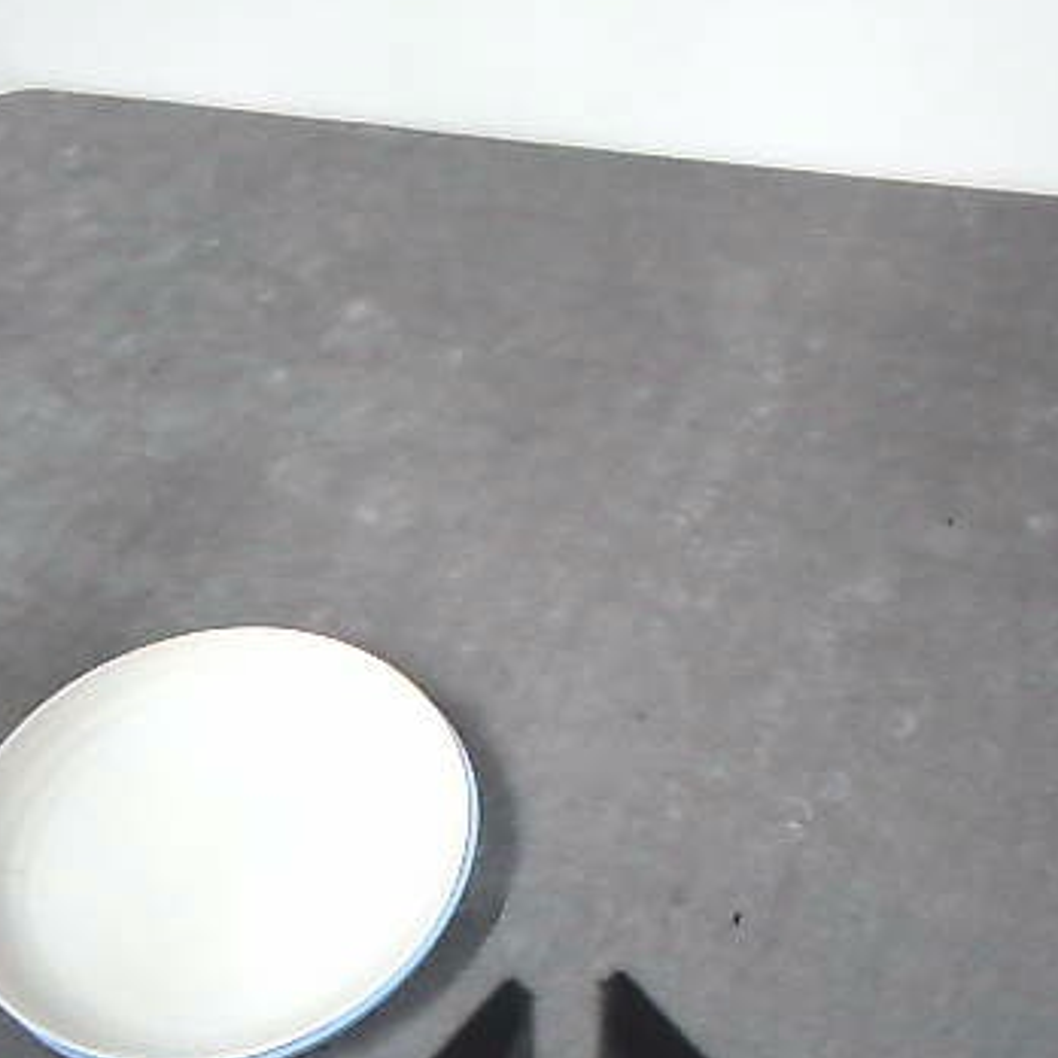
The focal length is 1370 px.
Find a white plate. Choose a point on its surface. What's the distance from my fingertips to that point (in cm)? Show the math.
Where the fingertips would meet: at (570, 1023), depth: about 12.3 cm
White plate: at (214, 849), depth: about 55.6 cm
Forward = object depth - fingertip depth = 55.6 - 12.3 = 43.3 cm
Right of the fingertips: about -14.1 cm
Down from the fingertips: about 3.4 cm
Distance = sqrt(forward^2 + right^2 + down^2) = sqrt(43.3^2 + (-14.1)^2 + 3.4^2) = 45.7 cm
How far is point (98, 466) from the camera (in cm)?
73.8
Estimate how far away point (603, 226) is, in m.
0.836
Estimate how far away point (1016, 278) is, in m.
0.760
